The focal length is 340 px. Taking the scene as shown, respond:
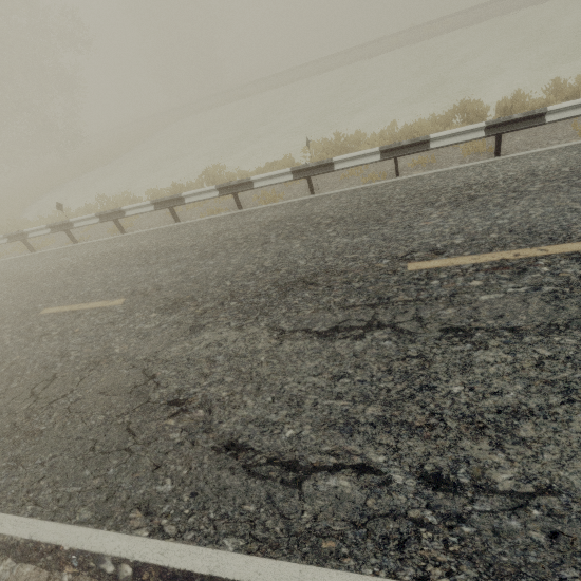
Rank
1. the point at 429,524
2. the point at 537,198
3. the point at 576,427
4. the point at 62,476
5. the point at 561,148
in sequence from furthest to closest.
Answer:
the point at 561,148, the point at 537,198, the point at 62,476, the point at 576,427, the point at 429,524

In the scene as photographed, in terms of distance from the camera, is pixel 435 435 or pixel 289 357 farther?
pixel 289 357

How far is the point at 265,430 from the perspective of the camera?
136 inches

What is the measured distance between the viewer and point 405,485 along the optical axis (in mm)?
2734

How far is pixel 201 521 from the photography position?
2.97 metres

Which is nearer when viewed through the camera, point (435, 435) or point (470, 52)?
point (435, 435)

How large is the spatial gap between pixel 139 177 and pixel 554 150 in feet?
63.4

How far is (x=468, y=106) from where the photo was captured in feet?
28.9

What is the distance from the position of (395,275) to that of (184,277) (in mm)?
3958

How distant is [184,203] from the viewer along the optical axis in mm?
8957

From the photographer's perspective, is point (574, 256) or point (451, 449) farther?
point (574, 256)

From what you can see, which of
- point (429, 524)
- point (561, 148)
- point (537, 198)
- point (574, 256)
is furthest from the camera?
point (561, 148)

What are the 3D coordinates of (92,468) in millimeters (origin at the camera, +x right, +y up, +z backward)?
(-2229, -2006, -3713)

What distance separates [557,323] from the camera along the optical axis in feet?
11.4

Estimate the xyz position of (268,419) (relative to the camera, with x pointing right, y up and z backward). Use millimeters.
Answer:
(-232, -1378, -3547)

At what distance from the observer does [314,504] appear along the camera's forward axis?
282 centimetres

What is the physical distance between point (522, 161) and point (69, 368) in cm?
885

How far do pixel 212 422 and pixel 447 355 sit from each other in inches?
104

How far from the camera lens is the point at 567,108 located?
6290mm

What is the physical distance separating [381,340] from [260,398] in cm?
155

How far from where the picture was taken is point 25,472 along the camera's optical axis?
393 cm

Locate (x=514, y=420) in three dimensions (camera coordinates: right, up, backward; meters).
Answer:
(1.90, -1.11, -2.87)

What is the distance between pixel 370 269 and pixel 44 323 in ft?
20.9
